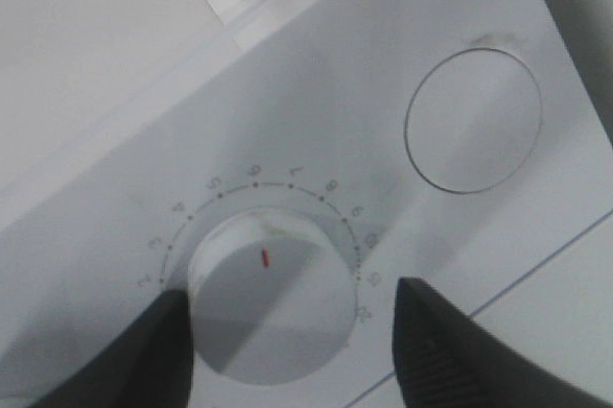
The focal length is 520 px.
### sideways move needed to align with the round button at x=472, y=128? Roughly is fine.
Right by 5cm.

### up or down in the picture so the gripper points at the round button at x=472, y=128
Up.

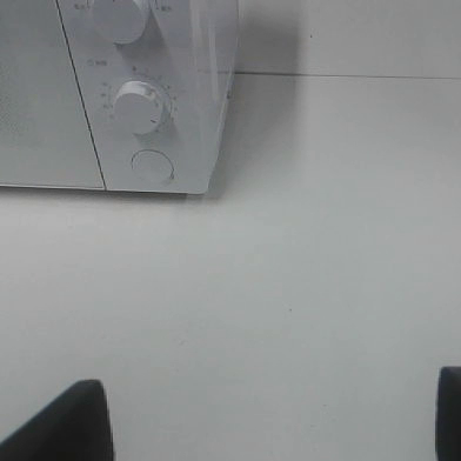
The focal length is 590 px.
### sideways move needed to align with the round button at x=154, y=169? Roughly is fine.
Left by 9cm.

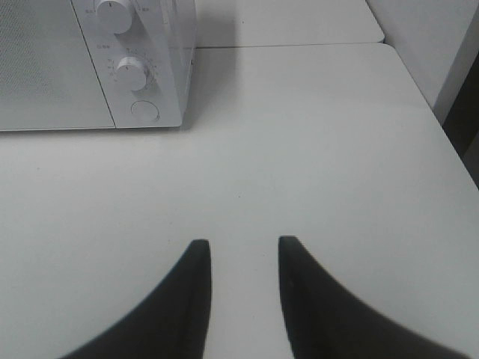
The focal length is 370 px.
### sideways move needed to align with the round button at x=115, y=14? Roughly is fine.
Left by 12cm.

